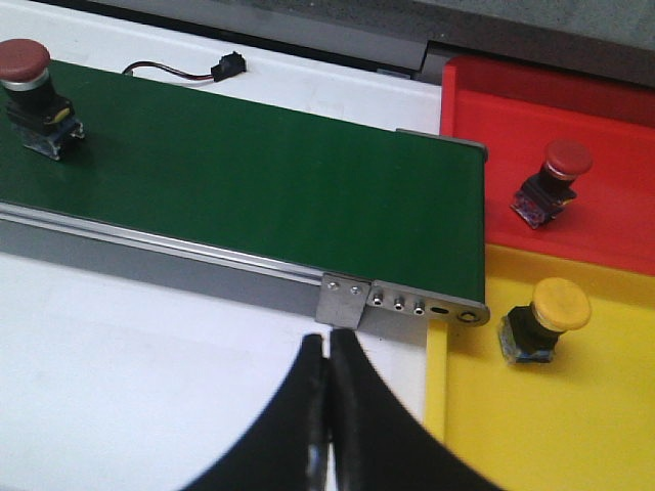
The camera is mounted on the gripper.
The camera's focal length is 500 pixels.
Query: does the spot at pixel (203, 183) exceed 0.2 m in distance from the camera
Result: Yes.
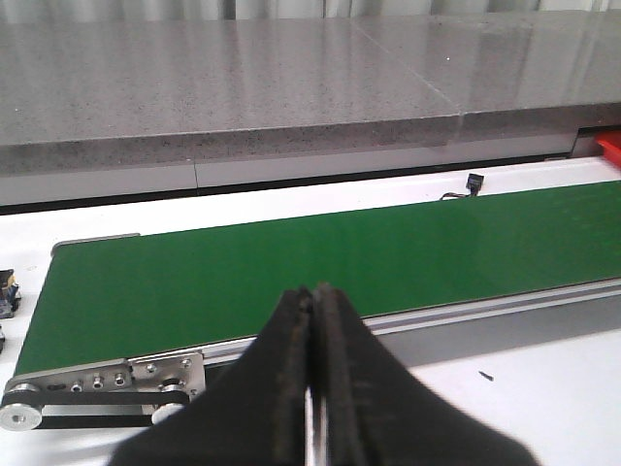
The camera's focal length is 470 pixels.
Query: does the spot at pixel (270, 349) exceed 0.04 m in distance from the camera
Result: Yes.
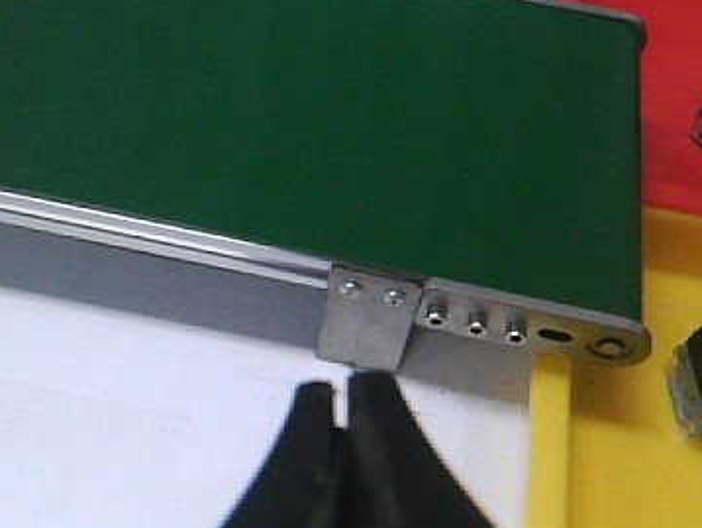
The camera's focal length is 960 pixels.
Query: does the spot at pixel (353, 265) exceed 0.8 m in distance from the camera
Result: No.
